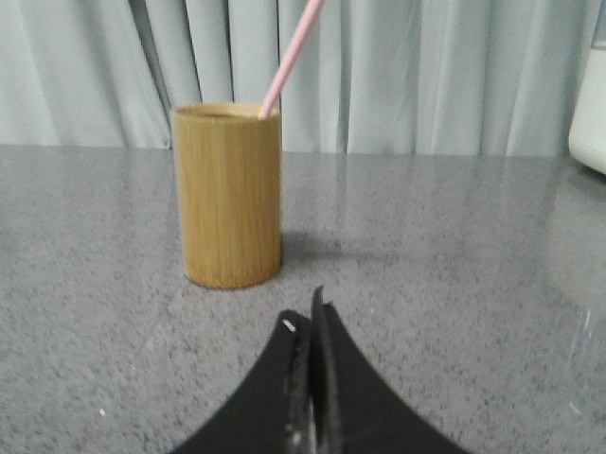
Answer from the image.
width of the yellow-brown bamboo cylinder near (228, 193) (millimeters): 76
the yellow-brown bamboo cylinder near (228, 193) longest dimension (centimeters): 15.1
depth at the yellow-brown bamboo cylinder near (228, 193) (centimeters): 33.4
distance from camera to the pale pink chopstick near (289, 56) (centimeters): 32.1
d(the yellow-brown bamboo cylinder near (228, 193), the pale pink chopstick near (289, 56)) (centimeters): 10.4
